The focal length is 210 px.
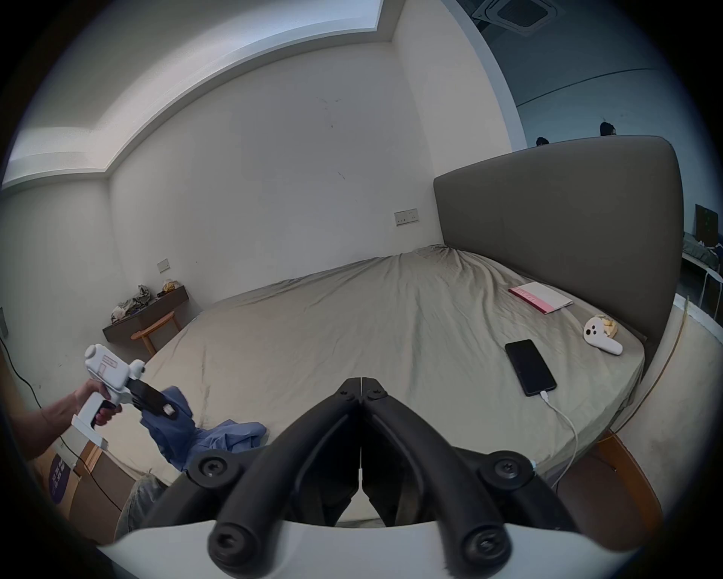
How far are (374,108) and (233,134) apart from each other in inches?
42.76

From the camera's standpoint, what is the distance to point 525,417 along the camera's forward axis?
26.2 cm

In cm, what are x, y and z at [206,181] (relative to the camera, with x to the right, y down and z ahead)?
(-122.8, -86.3, 126.1)

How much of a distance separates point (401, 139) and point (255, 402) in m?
1.699

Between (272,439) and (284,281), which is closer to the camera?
(272,439)

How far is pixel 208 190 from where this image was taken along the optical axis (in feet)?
4.230

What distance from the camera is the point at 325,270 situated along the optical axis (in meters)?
1.570

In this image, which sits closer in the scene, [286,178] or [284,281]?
[286,178]

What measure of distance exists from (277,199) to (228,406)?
4.470 ft

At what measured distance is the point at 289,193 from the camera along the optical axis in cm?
137.0

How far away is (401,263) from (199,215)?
1621 mm

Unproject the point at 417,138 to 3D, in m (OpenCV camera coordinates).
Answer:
(0.412, -1.115, 1.282)

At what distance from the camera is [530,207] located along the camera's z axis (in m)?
0.584

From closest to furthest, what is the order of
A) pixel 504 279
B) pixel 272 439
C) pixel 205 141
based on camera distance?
pixel 272 439, pixel 504 279, pixel 205 141

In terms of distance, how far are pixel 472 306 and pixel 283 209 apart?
135.4 cm

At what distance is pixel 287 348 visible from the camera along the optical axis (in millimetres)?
687

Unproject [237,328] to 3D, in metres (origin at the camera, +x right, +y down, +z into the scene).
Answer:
(-0.613, 0.192, 0.932)

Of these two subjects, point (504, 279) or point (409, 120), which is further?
point (409, 120)

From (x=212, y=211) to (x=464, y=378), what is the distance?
1876 millimetres

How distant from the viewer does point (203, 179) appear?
1.252 metres

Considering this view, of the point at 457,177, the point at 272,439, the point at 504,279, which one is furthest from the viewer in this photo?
the point at 457,177

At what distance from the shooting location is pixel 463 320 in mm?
594

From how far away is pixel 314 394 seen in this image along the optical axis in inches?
18.12
